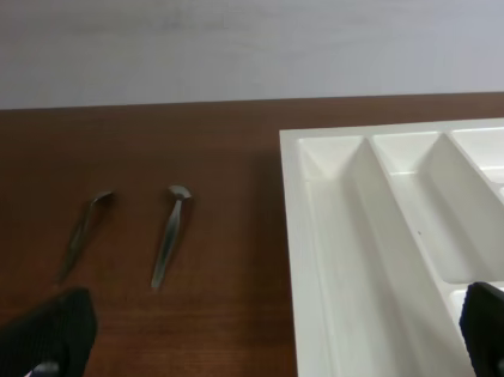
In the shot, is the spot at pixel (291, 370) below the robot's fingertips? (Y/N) Y
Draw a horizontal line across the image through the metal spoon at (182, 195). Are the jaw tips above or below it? below
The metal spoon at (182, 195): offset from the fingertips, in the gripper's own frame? left by 105 mm, down by 134 mm, forward by 286 mm
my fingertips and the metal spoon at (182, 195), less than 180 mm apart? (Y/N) N
